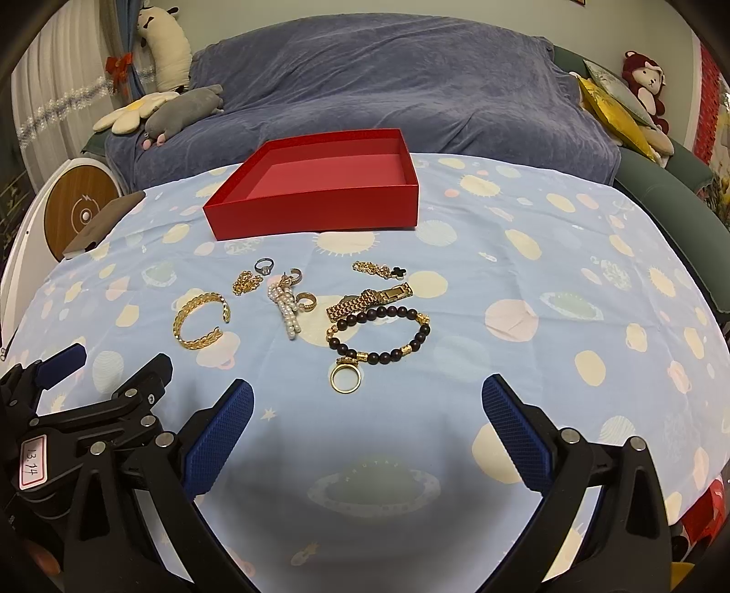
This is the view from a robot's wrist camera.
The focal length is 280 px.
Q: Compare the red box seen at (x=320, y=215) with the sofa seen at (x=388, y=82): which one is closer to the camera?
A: the red box
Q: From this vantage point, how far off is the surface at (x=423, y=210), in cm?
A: 31.9cm
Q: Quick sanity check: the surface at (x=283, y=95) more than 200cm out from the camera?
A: no
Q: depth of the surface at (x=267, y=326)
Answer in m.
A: 0.215m
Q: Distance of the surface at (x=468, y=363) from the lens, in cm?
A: 18.4cm
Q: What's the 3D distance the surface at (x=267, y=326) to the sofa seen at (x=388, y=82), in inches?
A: 47.0in
